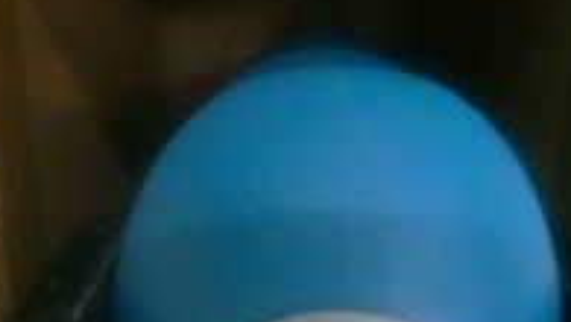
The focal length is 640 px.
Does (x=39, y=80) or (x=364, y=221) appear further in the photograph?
(x=39, y=80)

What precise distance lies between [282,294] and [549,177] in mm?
62

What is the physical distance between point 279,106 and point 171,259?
0.023 m

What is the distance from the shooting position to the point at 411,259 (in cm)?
7.1

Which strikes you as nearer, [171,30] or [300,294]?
[300,294]

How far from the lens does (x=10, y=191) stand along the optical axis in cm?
9.4

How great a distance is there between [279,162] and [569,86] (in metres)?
0.059

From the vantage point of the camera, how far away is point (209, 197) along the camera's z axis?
0.077m

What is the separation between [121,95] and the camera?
0.170 m

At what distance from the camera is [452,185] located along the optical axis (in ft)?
0.252

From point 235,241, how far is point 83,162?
0.186 feet

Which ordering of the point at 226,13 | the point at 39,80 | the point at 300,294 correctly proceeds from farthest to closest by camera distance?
the point at 226,13 → the point at 39,80 → the point at 300,294

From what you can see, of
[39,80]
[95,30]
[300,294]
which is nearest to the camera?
[300,294]

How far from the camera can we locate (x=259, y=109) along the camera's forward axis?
81 mm

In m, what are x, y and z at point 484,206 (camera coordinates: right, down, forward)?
(0.024, 0.006, 0.078)

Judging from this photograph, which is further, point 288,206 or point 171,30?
point 171,30

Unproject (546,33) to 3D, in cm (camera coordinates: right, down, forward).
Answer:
(4.6, -2.2, 12.0)

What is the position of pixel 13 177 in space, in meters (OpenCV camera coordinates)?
(-0.042, 0.002, 0.096)

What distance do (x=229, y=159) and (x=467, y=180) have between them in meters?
0.029

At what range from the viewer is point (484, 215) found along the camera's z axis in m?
0.077

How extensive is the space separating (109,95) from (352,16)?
0.353 feet

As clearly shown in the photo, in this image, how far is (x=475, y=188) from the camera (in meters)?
0.078

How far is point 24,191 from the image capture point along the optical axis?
0.293 ft
